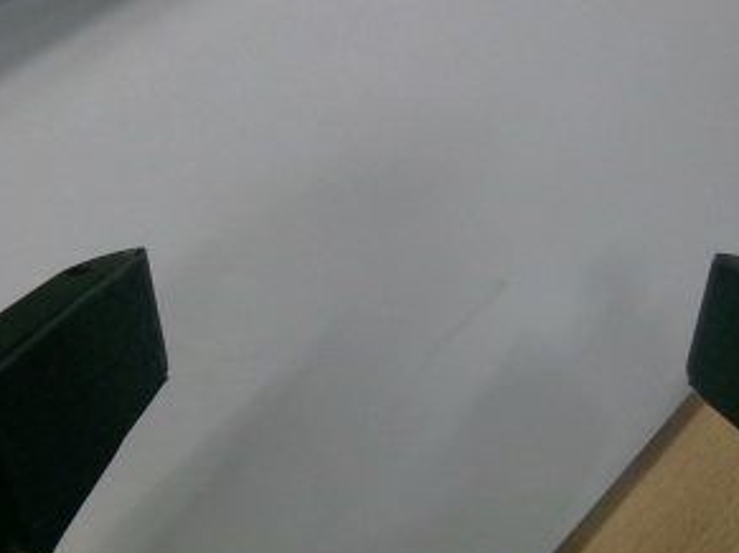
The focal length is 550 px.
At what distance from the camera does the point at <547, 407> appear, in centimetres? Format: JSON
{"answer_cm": 11.7}

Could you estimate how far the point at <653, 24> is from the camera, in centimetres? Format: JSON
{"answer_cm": 16.3}

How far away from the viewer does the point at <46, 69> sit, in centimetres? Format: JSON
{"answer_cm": 18.3}

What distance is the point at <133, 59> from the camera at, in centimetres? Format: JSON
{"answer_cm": 18.1}

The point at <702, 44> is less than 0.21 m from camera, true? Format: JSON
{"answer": true}

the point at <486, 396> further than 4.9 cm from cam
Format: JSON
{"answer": true}

